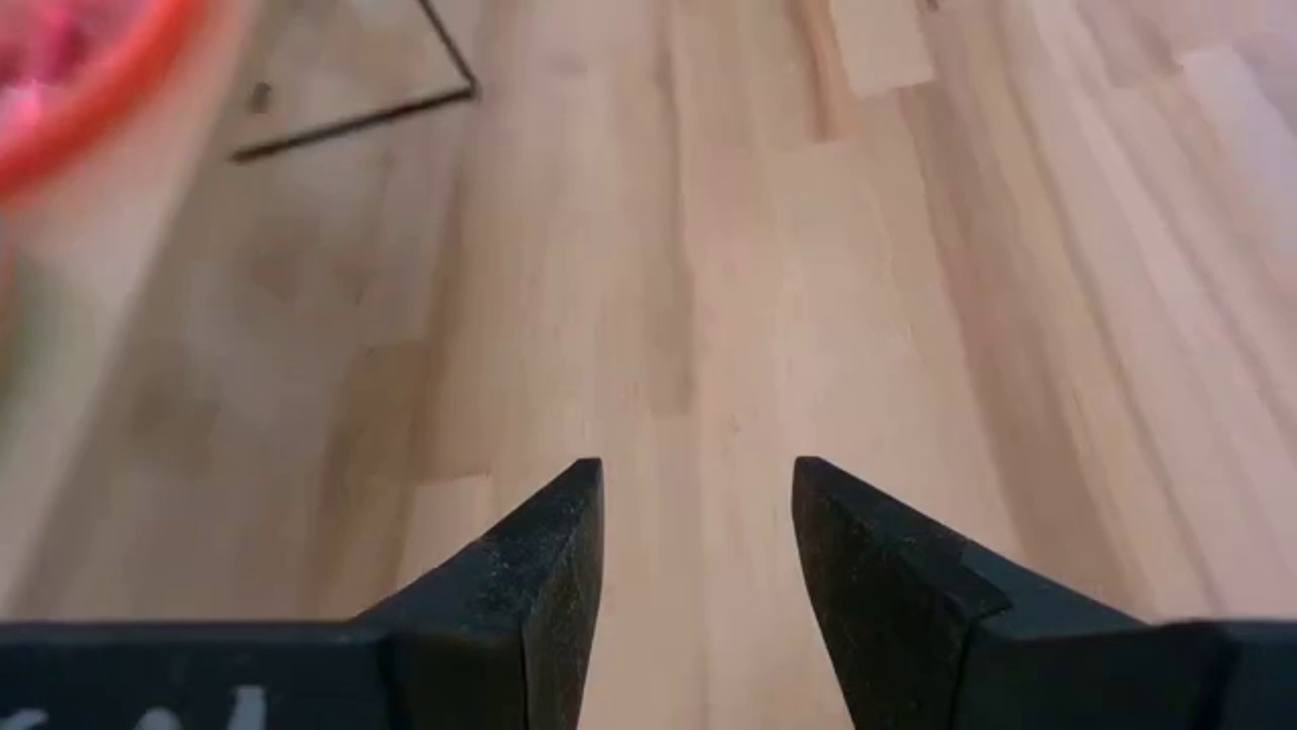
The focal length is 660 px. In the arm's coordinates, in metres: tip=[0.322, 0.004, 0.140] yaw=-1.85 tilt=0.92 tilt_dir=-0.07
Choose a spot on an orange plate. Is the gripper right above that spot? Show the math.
Orange plate: pixel (132, 63)
Going straight down, the gripper lands at: (783, 629)
Offset right in the image ~ -0.197 m
Offset up in the image ~ 0.171 m
Image right, in the arm's axes = (cos(yaw), sin(yaw)) = (cos(-1.85), sin(-1.85)) = (-0.276, -0.961)
Image up, in the arm's axes = (-sin(yaw), cos(yaw)) = (0.961, -0.276)
Move = offset right * image right + offset up * image up = -0.197 * (-0.276, -0.961) + 0.171 * (0.961, -0.276) = (0.219, 0.142) m
New position = tip + move = (0.322, 0.004) + (0.219, 0.142) = (0.541, 0.146) m
Distance to move = sqrt(0.219**2 + 0.142**2) = 0.261 m
Lined up (within 0.02 m)? 0.261 >= 0.02, so no
